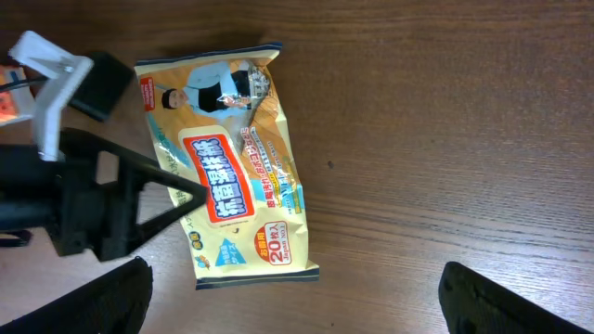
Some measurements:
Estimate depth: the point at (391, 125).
about 25.0 centimeters
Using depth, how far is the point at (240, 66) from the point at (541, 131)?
about 23.6 centimeters
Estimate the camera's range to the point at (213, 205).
about 27.5 centimeters
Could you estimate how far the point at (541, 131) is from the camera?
about 22.5 centimeters
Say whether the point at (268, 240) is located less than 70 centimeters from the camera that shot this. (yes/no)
yes
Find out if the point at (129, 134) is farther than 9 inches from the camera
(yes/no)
yes
